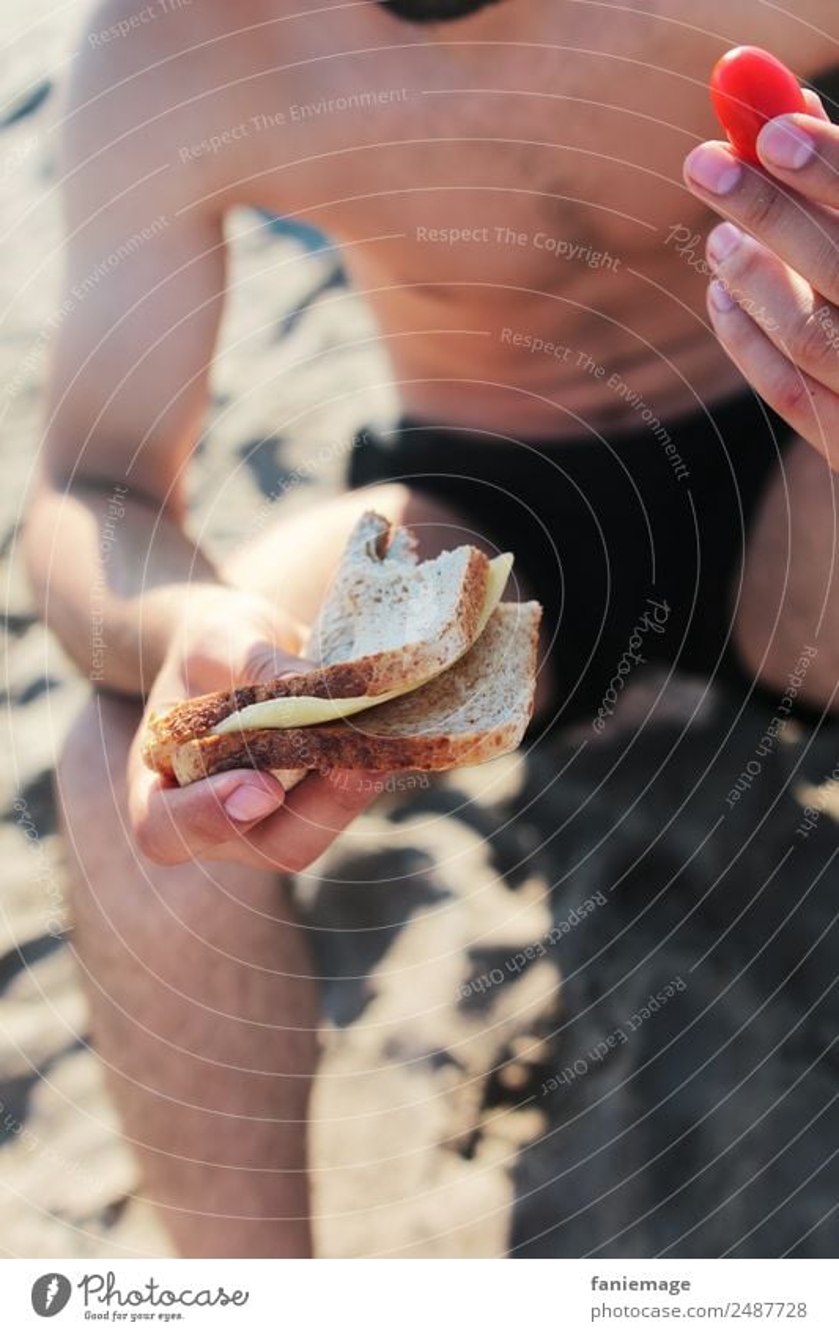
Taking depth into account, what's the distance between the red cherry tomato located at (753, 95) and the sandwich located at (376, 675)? Straight-line distance, the red cherry tomato located at (753, 95) to the sandwich located at (376, 675): 19.1 centimetres.
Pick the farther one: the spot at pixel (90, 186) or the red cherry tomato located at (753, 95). From the camera's viewpoint, the farther of the spot at pixel (90, 186) and the red cherry tomato located at (753, 95) is the spot at pixel (90, 186).
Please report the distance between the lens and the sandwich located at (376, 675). The sandwich located at (376, 675) sits 53.7 centimetres from the camera.
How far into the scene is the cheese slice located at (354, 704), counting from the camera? The cheese slice located at (354, 704) sits 53.5 centimetres from the camera.
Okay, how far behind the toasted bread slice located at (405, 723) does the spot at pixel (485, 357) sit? The extra depth of the spot at pixel (485, 357) over the toasted bread slice located at (405, 723) is 13.3 centimetres.
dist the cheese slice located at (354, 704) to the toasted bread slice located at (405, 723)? The straight-line distance between the cheese slice located at (354, 704) and the toasted bread slice located at (405, 723) is 2.3 centimetres.
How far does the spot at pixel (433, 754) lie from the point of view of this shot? From where the picture was taken, the spot at pixel (433, 754) is about 54.3 centimetres away.
